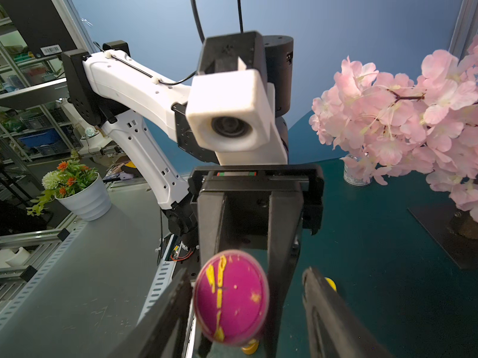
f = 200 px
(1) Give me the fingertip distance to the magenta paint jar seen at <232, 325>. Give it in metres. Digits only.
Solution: 0.020
